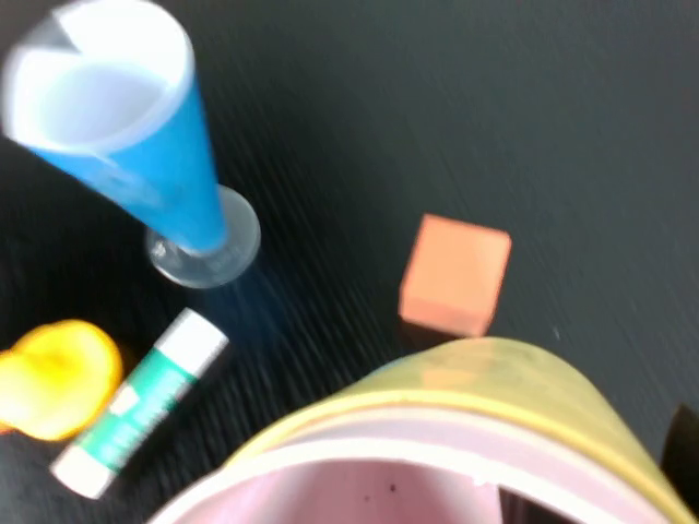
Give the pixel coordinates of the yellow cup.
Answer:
[514, 378]

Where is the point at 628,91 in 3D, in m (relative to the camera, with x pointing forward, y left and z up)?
(0.324, -0.140, 0.087)

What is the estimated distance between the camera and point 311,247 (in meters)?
0.304

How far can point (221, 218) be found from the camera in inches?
11.27

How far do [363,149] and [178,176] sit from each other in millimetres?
122

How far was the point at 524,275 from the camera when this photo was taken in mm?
294

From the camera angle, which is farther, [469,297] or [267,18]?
[267,18]

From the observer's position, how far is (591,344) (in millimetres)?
282

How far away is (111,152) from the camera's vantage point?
18.5 cm

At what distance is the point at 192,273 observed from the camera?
0.299 m

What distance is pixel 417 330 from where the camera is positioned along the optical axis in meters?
0.288

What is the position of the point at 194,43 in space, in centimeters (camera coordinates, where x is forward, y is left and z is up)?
(34.7, 7.6, 11.9)

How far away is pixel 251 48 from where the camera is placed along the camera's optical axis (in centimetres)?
34.4

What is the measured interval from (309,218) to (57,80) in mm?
131

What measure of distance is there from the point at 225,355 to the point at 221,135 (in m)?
0.111

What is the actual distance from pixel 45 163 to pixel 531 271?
0.779 ft
